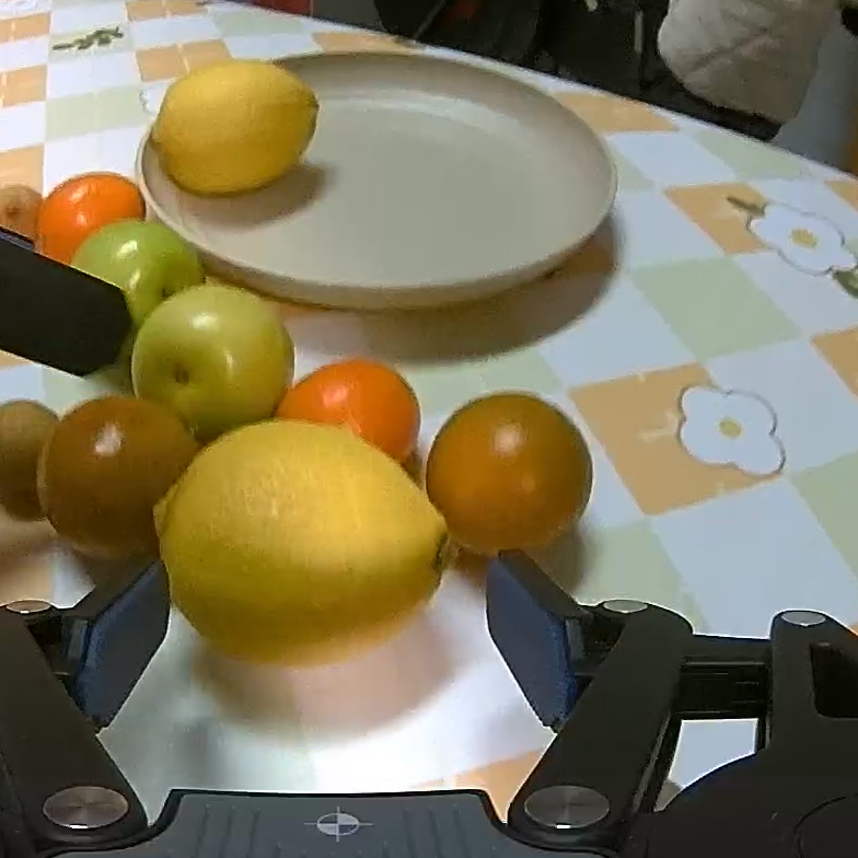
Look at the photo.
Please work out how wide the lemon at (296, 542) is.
Side to side, the width of the lemon at (296, 542) is about 47 mm.
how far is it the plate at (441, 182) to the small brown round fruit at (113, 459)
From the plate at (441, 182) to the small brown round fruit at (113, 459) it is 207 mm.
